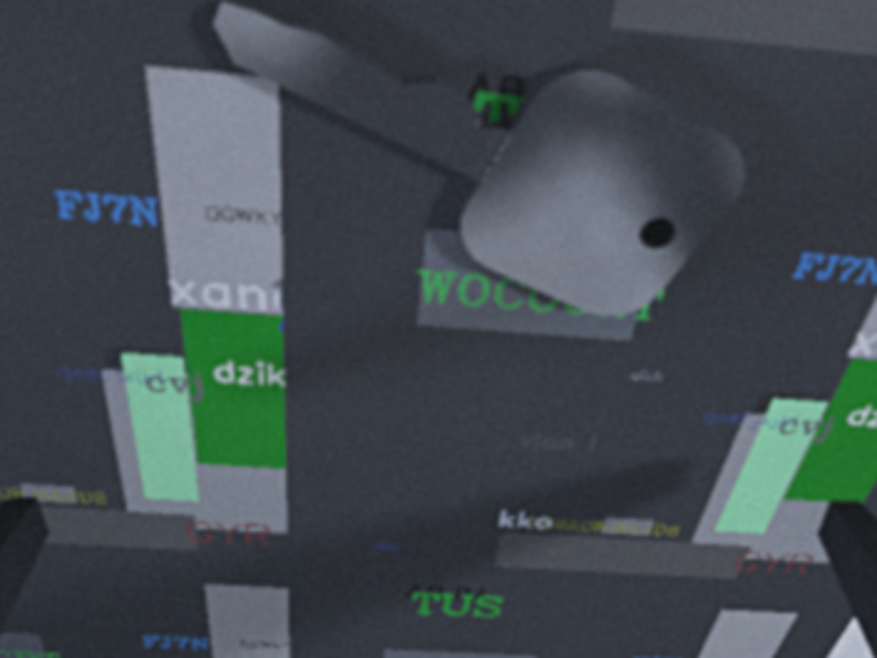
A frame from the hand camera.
The approach-axis offset between the TCP and the book is 1cm.
The vertical component of the book's offset from the gripper axis, in the wrist image, is 3cm up.
In the gripper's frame, the surface at (58, 132) sits relative to its pointing line, up or down, at 5cm up.
To be in line with the key, the fingertips should slide 1cm right.
The lateral shift required before the jaws line up with the surface at (58, 132) is 4cm left.
To bring the tool in line with the book, nudge it left.
